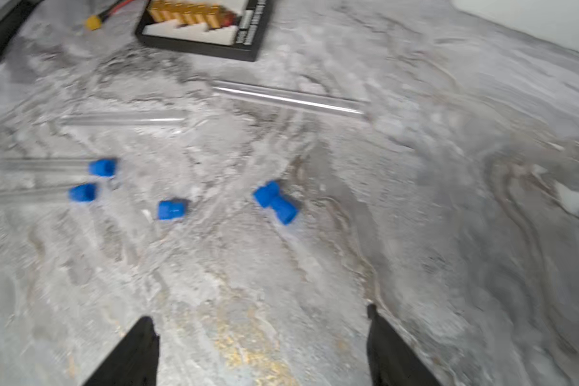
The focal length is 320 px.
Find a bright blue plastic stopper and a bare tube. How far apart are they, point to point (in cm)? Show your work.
Bright blue plastic stopper: pixel (80, 193), depth: about 30.4 cm
Bare tube: pixel (316, 103), depth: about 29.5 cm
Offset across the image: about 23.4 cm
Depth offset = 30.4 - 29.5 = 0.9 cm
Total distance = sqrt(offset across the image^2 + depth offset^2) = sqrt(23.4^2 + 0.9^2) = 23.4 cm
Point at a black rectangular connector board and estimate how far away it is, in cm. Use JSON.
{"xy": [195, 19], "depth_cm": 33.9}
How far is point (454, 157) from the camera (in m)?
0.25
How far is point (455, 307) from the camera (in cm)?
21.9
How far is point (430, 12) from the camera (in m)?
0.30
